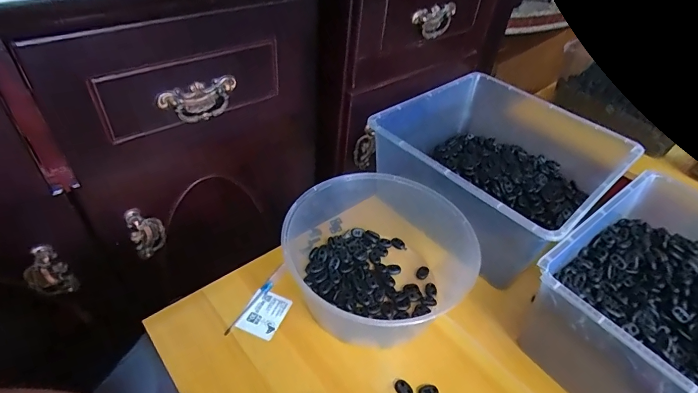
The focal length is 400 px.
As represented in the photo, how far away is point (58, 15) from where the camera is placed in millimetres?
326

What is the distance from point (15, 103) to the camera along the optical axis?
0.361m

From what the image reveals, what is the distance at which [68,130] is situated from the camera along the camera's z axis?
1.306 feet

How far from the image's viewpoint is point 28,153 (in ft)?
1.309

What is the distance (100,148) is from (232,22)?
19.4cm

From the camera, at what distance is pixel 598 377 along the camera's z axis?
1.503 feet

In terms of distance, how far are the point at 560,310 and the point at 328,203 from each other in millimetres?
307

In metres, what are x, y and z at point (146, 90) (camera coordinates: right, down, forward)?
(-0.207, -0.108, 0.408)

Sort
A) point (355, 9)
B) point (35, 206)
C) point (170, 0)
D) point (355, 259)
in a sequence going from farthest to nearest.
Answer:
point (355, 259)
point (355, 9)
point (35, 206)
point (170, 0)

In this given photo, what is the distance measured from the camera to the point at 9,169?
1.279ft

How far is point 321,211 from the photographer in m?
0.567

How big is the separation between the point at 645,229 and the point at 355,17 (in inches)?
18.39

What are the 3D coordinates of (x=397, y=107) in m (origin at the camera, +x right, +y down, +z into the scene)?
(0.074, -0.137, 0.616)

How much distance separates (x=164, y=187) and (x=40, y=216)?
5.03 inches

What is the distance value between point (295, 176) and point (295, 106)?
12.6 centimetres

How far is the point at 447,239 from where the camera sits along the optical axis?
1.731 ft

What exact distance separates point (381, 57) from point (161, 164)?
32.2cm

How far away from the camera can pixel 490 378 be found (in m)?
0.453

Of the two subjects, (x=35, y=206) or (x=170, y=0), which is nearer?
(x=170, y=0)

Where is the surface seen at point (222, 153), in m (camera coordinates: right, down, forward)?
(-0.163, -0.055, 0.516)

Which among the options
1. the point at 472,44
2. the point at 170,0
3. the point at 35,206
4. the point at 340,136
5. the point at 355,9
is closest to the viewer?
the point at 170,0

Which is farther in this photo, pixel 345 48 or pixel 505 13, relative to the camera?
pixel 505 13

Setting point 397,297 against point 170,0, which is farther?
point 397,297
